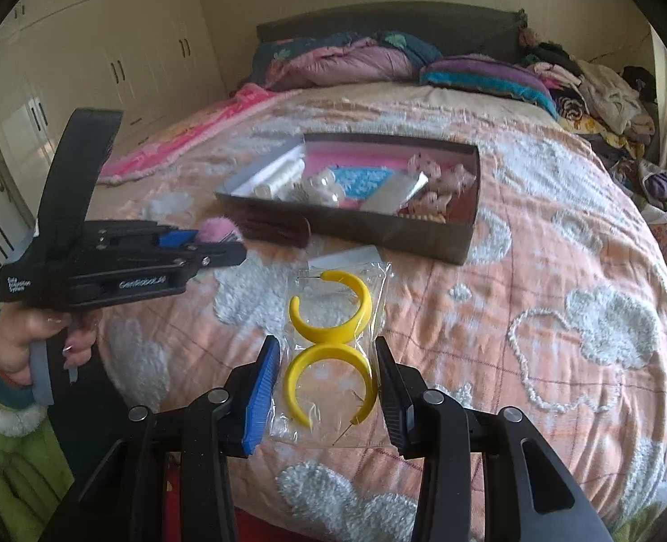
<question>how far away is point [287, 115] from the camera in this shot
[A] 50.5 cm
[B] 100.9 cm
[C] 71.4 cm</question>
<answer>[C]</answer>
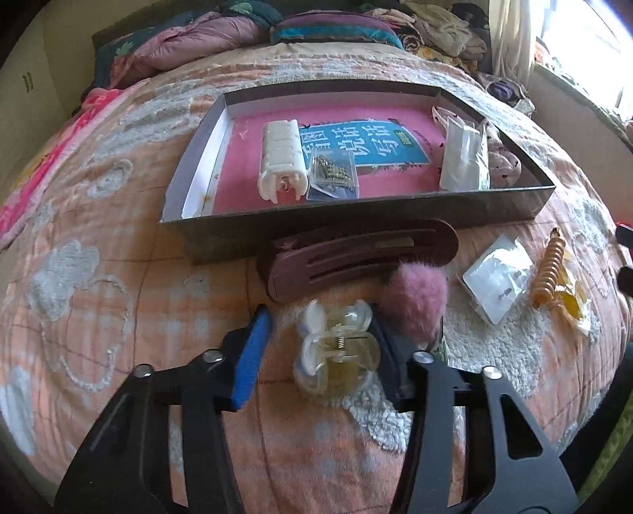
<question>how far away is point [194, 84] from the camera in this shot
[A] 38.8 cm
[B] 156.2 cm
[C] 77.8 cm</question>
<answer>[A]</answer>
